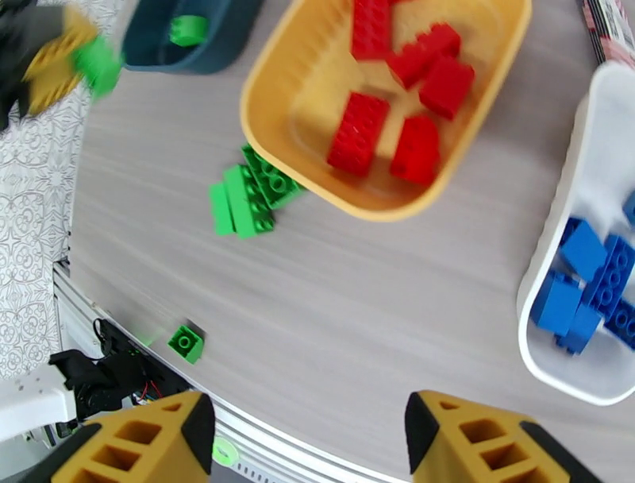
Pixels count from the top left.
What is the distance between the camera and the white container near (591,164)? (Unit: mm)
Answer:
193 millimetres
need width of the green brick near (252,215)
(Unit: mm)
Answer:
31 millimetres
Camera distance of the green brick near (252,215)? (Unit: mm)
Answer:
284 millimetres
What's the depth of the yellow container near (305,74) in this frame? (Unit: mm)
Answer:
267 millimetres
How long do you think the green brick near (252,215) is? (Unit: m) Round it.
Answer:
0.06 metres
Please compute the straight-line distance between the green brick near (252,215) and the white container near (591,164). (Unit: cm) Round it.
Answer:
30 centimetres
